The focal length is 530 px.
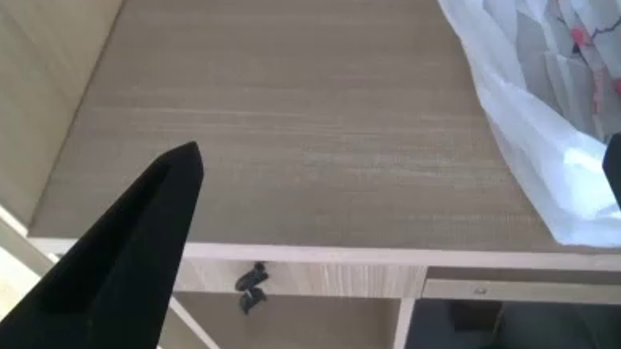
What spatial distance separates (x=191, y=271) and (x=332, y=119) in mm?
178

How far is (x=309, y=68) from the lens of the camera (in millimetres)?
481

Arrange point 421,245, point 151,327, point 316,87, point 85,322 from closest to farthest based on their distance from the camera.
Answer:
point 85,322 < point 151,327 < point 421,245 < point 316,87

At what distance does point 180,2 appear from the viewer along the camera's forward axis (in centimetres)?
54.1

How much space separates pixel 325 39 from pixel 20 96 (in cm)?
26.1

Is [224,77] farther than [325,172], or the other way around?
[224,77]

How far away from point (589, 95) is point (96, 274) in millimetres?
438

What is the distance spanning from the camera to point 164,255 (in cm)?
10.8

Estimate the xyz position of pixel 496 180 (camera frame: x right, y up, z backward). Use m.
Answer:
(0.148, -0.005, -0.402)

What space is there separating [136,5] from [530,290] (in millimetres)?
472

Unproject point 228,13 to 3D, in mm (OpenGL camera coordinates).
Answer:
(-82, 161, -529)

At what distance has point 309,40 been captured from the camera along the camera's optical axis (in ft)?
1.644

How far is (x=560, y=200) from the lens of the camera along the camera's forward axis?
12.99 inches

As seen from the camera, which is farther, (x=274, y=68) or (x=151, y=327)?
(x=274, y=68)

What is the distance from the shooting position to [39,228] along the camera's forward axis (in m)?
0.409

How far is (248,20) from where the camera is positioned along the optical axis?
1.710 ft

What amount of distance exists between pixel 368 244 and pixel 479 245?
8.2 cm

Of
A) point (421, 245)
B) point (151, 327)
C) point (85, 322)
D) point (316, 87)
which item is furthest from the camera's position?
point (316, 87)

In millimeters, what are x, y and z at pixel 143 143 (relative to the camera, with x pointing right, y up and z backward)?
(-138, 26, -444)

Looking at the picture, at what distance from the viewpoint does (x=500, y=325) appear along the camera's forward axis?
983 mm

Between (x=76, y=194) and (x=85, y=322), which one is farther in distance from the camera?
(x=76, y=194)

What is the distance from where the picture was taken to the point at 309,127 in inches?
17.44

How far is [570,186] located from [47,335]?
0.314 metres
